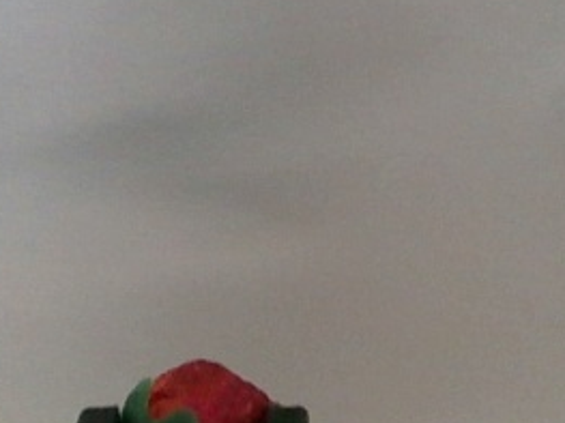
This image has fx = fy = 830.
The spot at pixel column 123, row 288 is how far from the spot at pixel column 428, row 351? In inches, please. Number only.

5.0

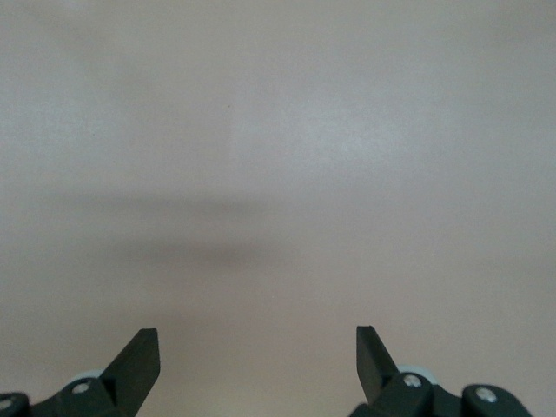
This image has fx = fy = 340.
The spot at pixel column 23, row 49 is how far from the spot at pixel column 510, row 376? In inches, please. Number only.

42.2

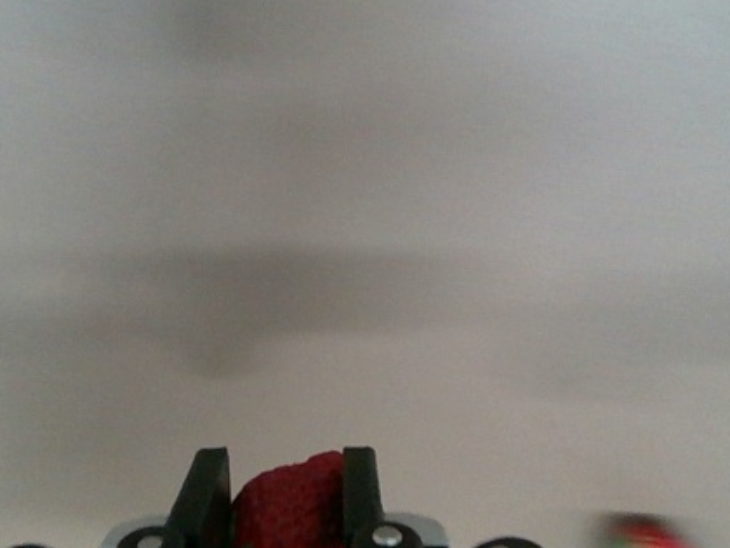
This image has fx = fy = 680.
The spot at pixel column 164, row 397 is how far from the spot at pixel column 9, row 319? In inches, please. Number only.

2.8

